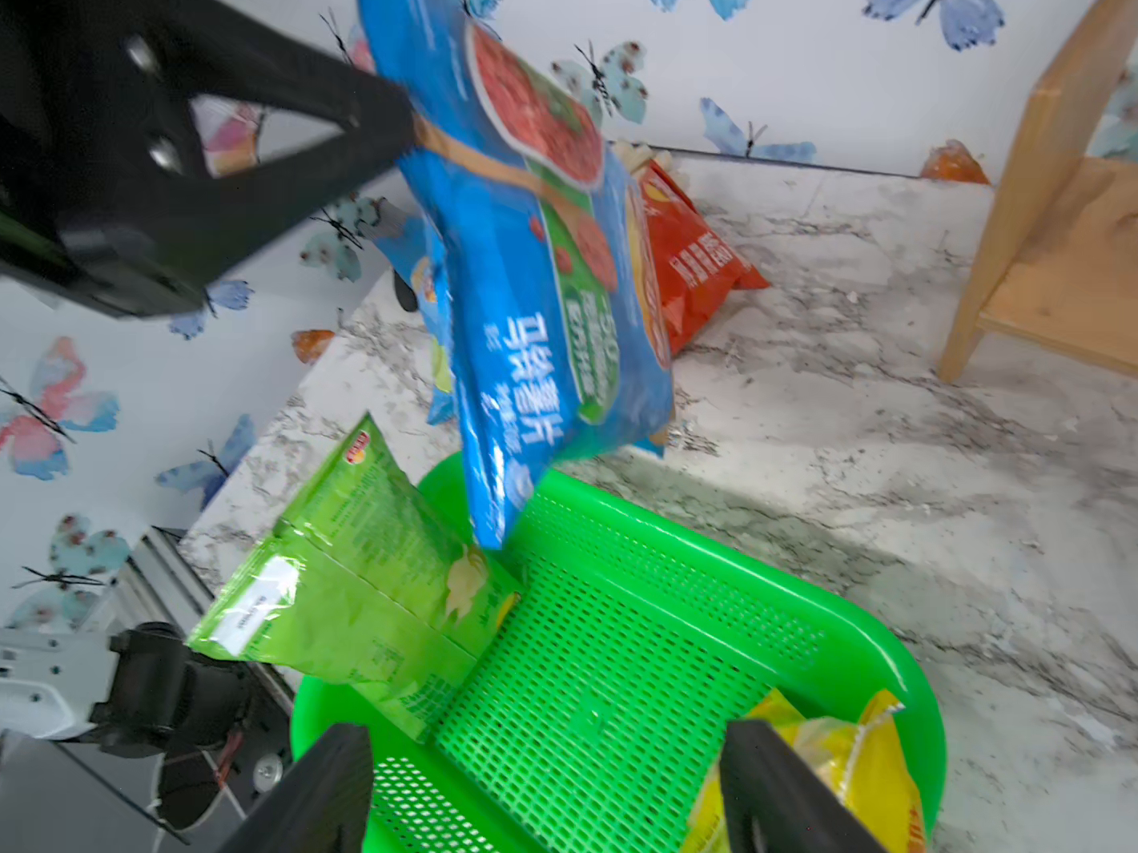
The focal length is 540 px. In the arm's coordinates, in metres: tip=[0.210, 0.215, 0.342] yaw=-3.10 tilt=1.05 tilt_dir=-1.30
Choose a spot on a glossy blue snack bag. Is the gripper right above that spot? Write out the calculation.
Glossy blue snack bag: at (541, 265)
Going straight down, the gripper lands at: (714, 792)
Offset right in the picture ≈ 0.001 m
Offset up in the picture ≈ 0.120 m
Picture right, in the arm's axes = (cos(yaw), sin(yaw)) = (cos(-3.10), sin(-3.10)) = (-0.999, -0.042)
Picture up, in the arm's axes = (-sin(yaw), cos(yaw)) = (0.042, -0.999)
Move = offset right × picture right + offset up × picture up = 0.001 × (-0.999, -0.042) + 0.120 × (0.042, -0.999) = (0.004, -0.120) m
New position = tip + move = (0.210, 0.215) + (0.004, -0.120) = (0.214, 0.095) m
Length of the move = √(0.004² + (-0.120)²) = 0.120 m
Lined up (within 0.02 m)? 0.120 ≥ 0.02, so no
